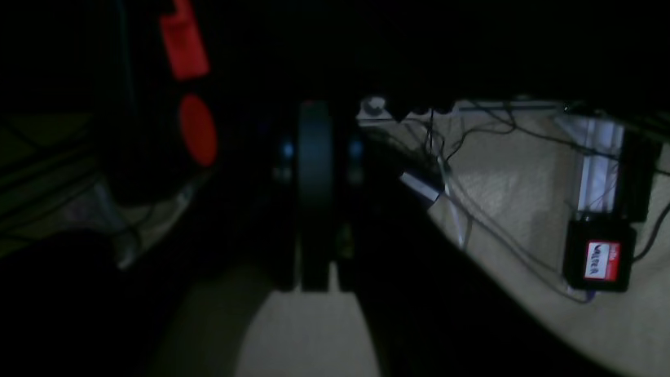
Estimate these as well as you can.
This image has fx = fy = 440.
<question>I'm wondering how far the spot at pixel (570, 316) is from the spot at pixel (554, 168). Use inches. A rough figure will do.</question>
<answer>As the crow flies, the spot at pixel (554, 168) to the spot at pixel (570, 316) is 12 inches.</answer>
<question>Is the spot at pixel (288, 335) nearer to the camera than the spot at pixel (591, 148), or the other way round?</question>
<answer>Weighing the spot at pixel (591, 148) against the spot at pixel (288, 335) for camera distance, the nearer is the spot at pixel (591, 148).</answer>
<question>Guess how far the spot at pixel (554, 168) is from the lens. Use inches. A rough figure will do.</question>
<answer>The spot at pixel (554, 168) is at a depth of 33 inches.</answer>
